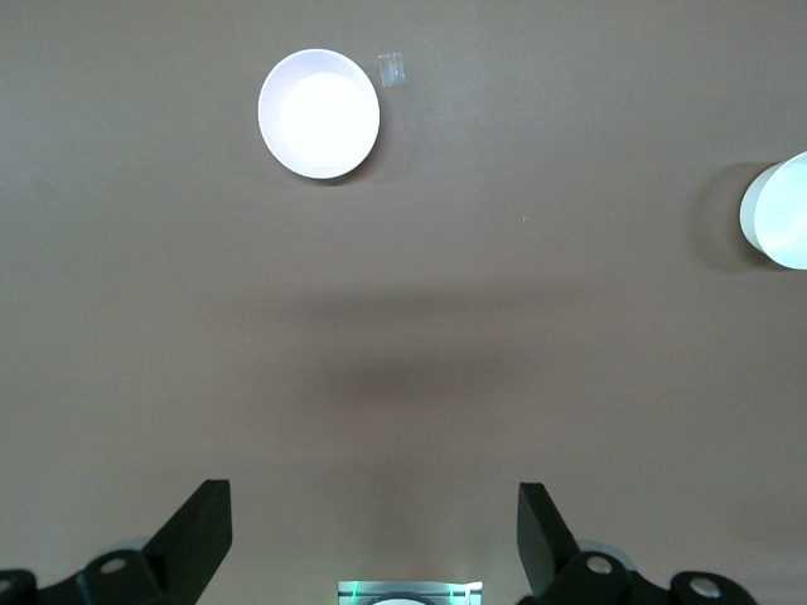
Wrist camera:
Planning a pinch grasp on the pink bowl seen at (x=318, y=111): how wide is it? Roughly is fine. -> I'd put it at 5in.
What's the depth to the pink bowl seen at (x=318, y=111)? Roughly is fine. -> It's 20in away.
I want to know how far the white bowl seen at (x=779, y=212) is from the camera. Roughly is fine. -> Looks like 20in.
